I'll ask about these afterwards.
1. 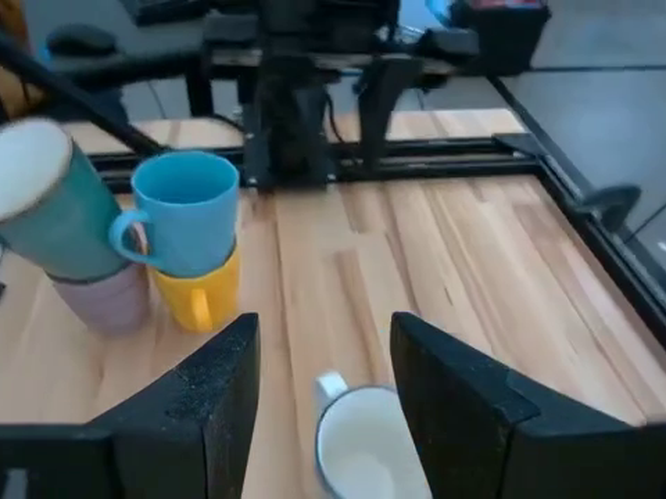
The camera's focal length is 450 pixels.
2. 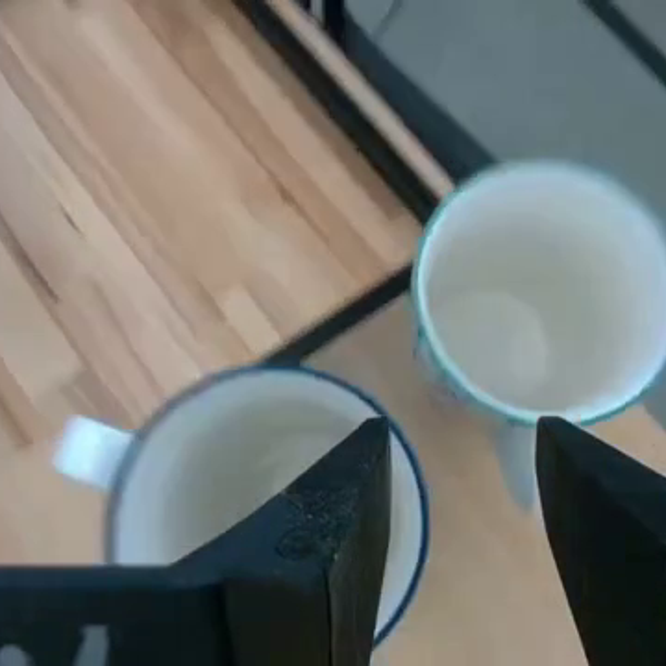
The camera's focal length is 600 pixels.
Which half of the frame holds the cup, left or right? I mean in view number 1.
left
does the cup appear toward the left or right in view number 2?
right
